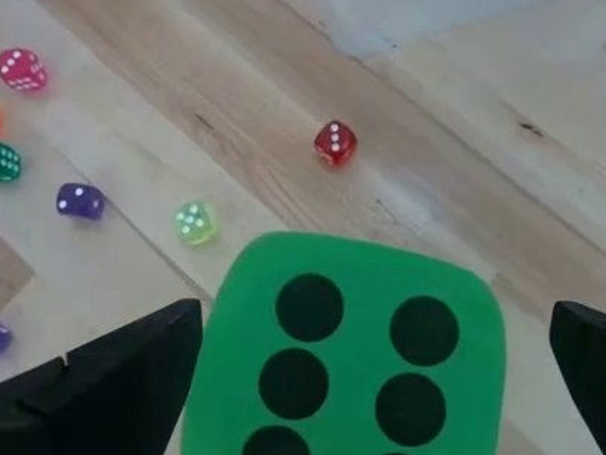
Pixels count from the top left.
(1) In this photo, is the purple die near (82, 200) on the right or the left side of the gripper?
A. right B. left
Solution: B
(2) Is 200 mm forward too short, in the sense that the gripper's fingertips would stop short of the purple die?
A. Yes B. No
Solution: B
